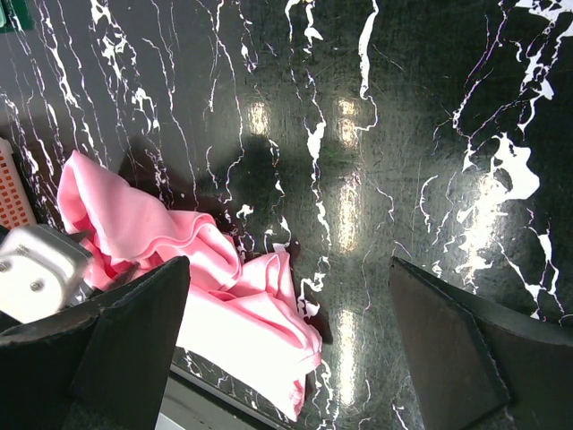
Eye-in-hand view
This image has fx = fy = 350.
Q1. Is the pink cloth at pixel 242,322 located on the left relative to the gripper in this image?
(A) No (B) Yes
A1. (B) Yes

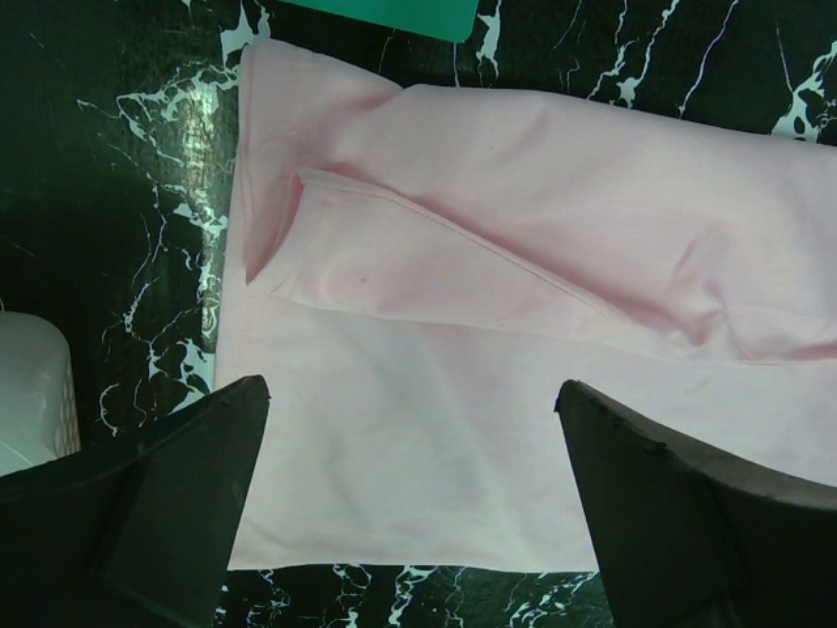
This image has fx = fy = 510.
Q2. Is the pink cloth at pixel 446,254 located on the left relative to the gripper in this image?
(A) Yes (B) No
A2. (B) No

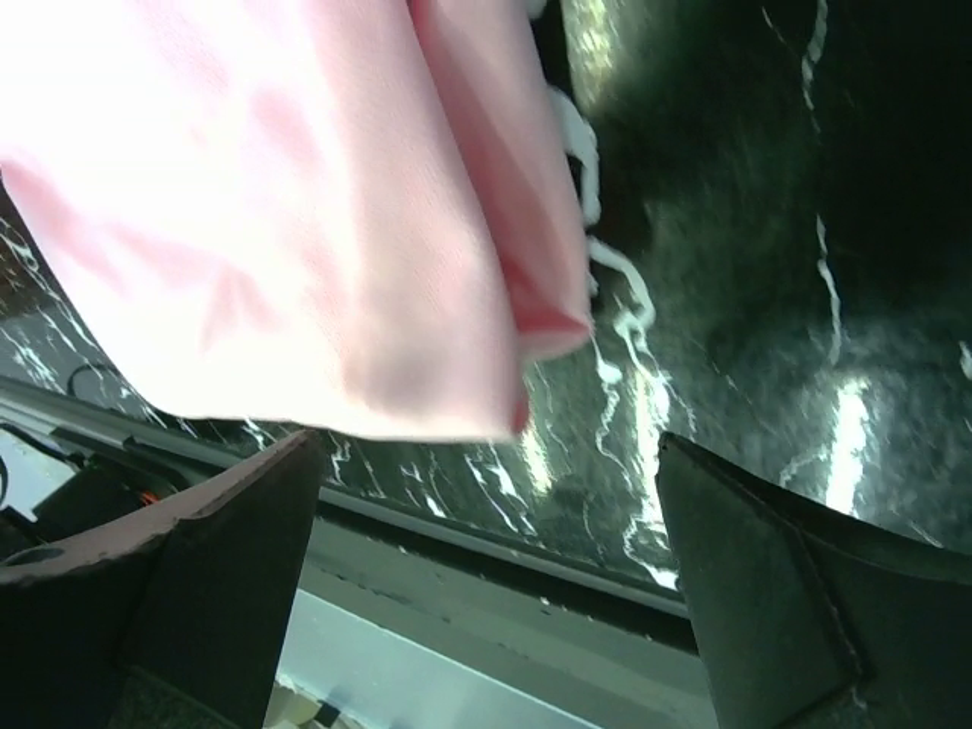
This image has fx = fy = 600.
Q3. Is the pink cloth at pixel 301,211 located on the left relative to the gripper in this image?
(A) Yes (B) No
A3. (A) Yes

